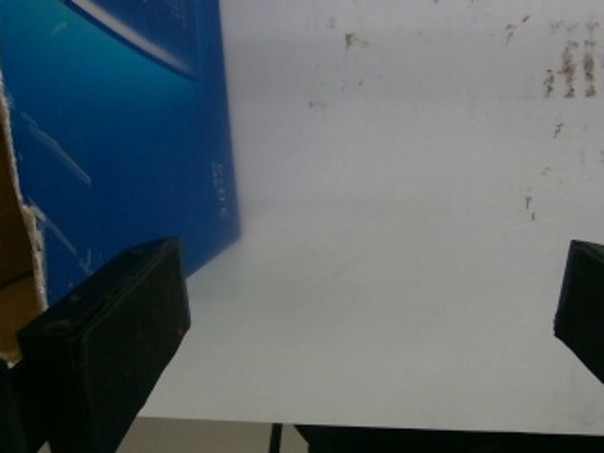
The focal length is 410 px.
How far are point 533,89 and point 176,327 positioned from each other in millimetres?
233

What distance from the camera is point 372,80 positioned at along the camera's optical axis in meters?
0.239

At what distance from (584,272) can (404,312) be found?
19.0cm

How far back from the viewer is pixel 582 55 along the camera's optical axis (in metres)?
0.219

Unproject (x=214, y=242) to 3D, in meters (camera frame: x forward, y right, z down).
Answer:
(0.225, -0.047, 0.009)

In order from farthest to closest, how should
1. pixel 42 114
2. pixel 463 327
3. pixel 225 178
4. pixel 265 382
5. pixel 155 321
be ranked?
pixel 265 382 → pixel 463 327 → pixel 225 178 → pixel 42 114 → pixel 155 321

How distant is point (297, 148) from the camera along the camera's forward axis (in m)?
0.254

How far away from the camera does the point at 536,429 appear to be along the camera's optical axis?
270mm

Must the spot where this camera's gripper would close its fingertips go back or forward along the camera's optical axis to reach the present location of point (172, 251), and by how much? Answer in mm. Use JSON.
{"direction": "back", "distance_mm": 24}

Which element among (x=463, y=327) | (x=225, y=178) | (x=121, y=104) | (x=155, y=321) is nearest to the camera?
(x=155, y=321)

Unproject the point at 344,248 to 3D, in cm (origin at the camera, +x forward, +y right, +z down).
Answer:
(26.3, 2.8, 1.4)

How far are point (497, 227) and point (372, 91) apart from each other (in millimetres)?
113

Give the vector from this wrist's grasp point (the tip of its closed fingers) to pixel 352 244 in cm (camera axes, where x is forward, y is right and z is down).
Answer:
(14.9, 1.5, 0.4)

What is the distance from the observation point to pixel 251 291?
10.96 inches

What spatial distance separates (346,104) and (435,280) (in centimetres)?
12.4

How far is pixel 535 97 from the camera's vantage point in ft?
0.746

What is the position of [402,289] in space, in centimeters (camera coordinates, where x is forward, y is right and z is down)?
(26.3, 6.6, 4.1)

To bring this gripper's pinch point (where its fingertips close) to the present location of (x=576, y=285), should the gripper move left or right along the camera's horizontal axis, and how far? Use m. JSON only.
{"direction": "right", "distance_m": 0.042}

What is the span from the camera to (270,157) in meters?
0.257

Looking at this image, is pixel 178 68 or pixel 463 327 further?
pixel 463 327

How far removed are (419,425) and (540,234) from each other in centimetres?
15.5

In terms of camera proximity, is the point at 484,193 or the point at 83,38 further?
the point at 484,193

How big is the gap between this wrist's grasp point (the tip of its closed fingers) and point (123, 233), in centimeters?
8.2

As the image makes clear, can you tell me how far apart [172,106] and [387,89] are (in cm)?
12.5

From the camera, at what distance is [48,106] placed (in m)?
0.110

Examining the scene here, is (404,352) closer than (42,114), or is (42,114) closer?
(42,114)

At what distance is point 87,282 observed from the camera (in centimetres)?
7.6
